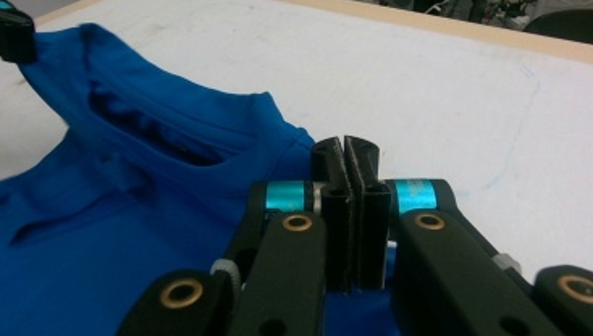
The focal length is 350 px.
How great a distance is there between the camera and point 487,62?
317 millimetres

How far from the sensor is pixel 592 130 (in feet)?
0.804

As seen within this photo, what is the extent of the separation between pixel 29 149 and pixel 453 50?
0.393 metres

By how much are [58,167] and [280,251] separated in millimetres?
265

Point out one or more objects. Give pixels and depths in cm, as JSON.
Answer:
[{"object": "blue fabric", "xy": [125, 218], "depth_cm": 23.0}]

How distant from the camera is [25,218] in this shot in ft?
0.772

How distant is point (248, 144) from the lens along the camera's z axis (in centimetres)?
15.3

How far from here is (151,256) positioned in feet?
0.689

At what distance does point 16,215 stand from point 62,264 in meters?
0.059

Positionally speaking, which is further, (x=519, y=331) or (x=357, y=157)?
(x=357, y=157)

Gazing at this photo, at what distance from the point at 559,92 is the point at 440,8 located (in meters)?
1.463

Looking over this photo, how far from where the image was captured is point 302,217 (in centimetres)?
7.3

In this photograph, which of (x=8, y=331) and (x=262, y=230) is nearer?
(x=262, y=230)

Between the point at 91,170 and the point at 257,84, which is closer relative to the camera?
the point at 91,170

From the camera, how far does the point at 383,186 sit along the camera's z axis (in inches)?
3.26

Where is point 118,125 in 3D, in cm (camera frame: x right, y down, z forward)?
(-9.5, -2.3, 19.0)

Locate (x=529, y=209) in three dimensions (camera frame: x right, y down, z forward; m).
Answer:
(0.140, 0.025, 0.206)

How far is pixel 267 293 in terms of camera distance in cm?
5.4
